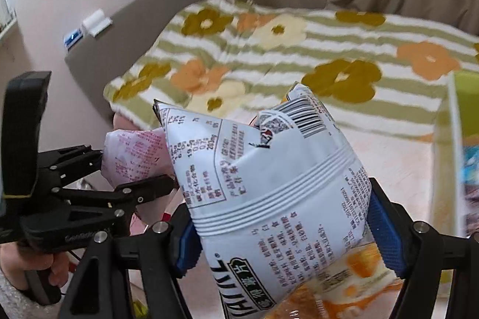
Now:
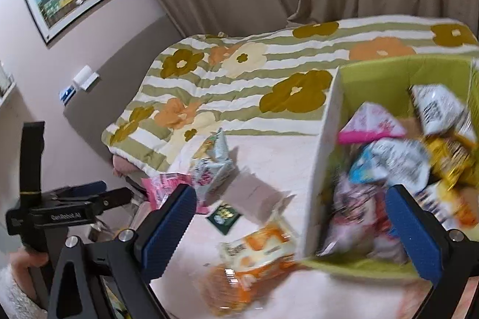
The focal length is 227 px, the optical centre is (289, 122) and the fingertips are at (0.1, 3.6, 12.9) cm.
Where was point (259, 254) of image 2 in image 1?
[368, 282]
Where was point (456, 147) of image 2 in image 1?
out of view
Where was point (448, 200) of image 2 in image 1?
out of view
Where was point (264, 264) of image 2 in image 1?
[374, 293]
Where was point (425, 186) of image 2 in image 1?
out of view
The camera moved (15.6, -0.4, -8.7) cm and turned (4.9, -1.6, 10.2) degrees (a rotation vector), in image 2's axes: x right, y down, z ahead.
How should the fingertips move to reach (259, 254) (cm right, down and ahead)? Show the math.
In image 1: (368, 282)
Lens distortion: too large to triangulate
Depth by eye ≈ 25.4 cm
Right of the camera ≈ -3.7 cm
Down from the camera ≈ 17.1 cm
Offset = (right, down, depth) − fingertips = (-3.7, 17.1, 25.4) − (0.1, 3.6, 12.9) = (-3.8, 13.5, 12.5) cm
Between the fingers? no
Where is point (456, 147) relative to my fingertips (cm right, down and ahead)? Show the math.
In image 1: out of view, so can't triangulate
Depth by eye ≈ 23.8 cm
Right of the camera ≈ 22.0 cm
Down from the camera ≈ 3.4 cm
Offset = (right, down, depth) − fingertips = (22.0, 3.4, 23.8) − (0.1, 3.6, 12.9) = (21.9, -0.2, 10.9) cm
Between the fingers? no
